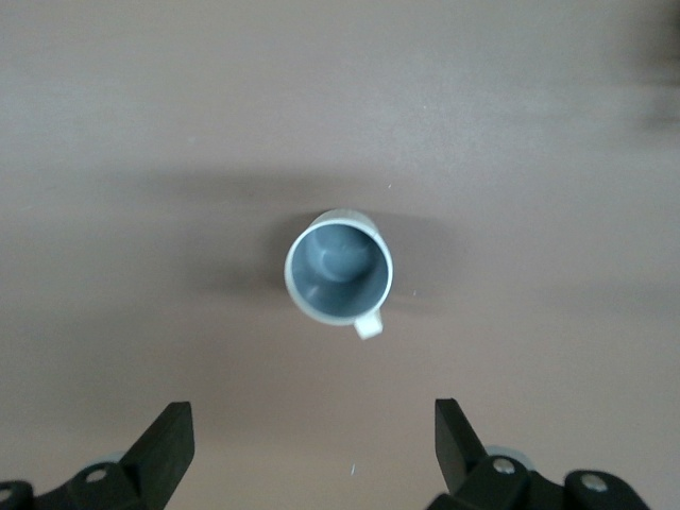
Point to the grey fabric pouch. Not found
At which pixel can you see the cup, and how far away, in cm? <338, 270>, 40 centimetres
